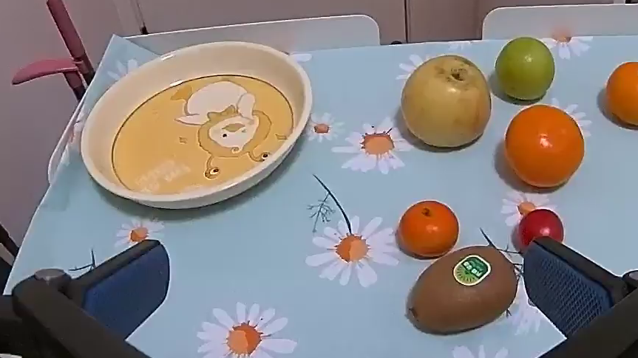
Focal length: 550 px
Q1. If the photo were a map with north at the top, would the kiwi near column 470, row 285 be north of the yellow apple near column 446, row 95?
A1. No.

Q2. Would turning the camera to the right make the yellow apple near column 446, row 95 drift toward the edge of the frame?
A2. No.

Q3. If the photo were a map with north at the top, would the kiwi near column 470, row 285 be south of the red cherry tomato near column 540, row 221?
A3. Yes.

